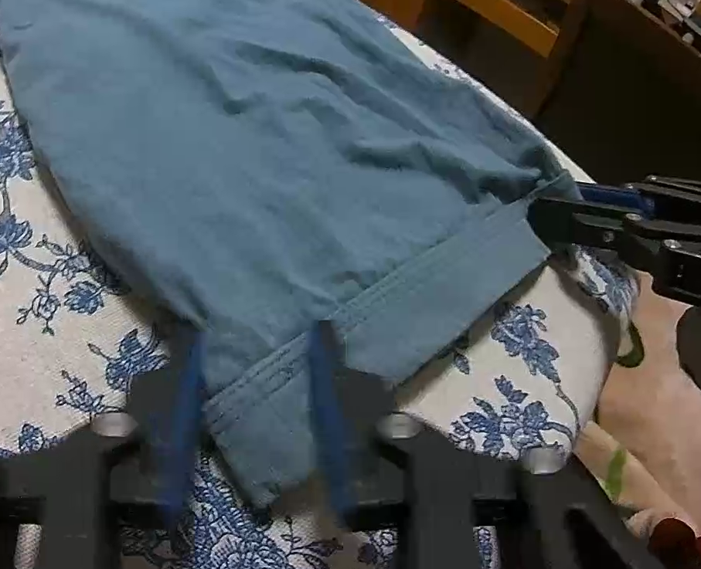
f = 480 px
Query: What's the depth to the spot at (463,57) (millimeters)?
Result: ~1359 millimeters
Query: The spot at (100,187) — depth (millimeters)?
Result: ~128 millimeters
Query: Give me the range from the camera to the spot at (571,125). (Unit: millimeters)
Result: ~663 millimeters
